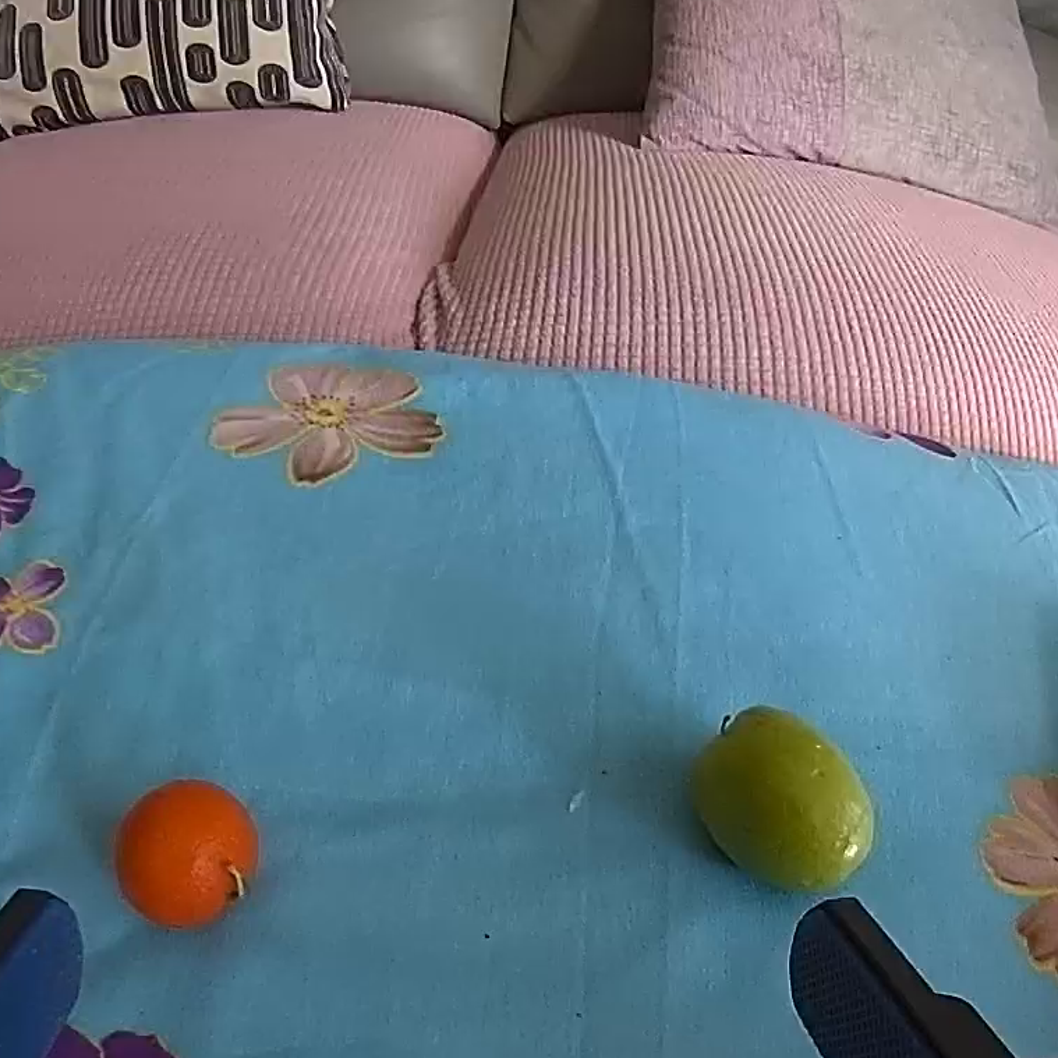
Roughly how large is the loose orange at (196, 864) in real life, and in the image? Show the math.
Real size: about 3.2 cm
Edge pixels: (134, 803), (234, 902)
Apparent size = sqrt((234 - 134)^2 + (902 - 803)^2) = 141 px
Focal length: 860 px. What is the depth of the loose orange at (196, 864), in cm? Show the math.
Depth = focal length * real size / apparent size = 860 * 3.2 / 141 = 19.5 cm
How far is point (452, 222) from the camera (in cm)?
57.1
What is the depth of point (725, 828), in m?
0.199
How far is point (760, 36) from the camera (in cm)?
54.1
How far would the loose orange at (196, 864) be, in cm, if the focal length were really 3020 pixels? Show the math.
Depth = focal length * real size / apparent size = 3020 * 3.2 / 141 = 68.5 cm
